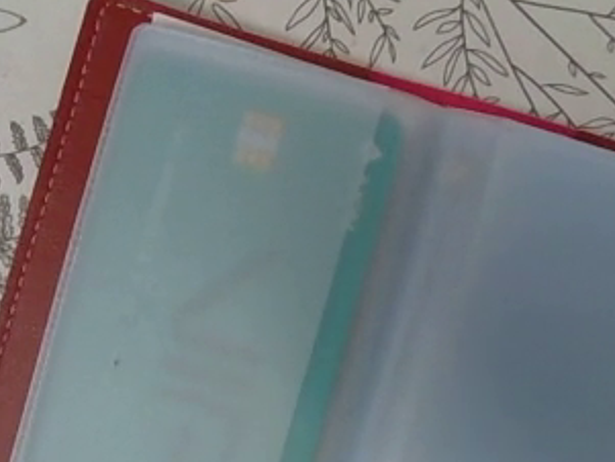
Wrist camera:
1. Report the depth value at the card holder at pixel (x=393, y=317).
roughly 15.9 centimeters
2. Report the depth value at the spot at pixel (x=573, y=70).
roughly 16.3 centimeters
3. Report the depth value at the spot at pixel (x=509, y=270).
roughly 15.6 centimeters
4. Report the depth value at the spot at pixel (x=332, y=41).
roughly 17.2 centimeters
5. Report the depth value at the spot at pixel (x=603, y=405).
roughly 15.2 centimeters
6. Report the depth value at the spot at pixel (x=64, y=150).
roughly 17.5 centimeters
